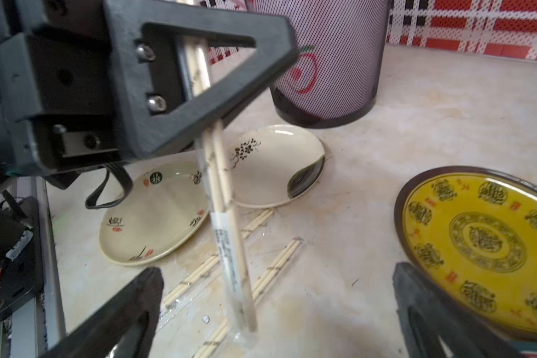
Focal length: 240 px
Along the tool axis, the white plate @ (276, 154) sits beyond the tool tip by 26 cm.
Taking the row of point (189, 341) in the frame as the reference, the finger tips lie above it.
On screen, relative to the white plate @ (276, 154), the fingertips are lower.
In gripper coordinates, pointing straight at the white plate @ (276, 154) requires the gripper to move down.
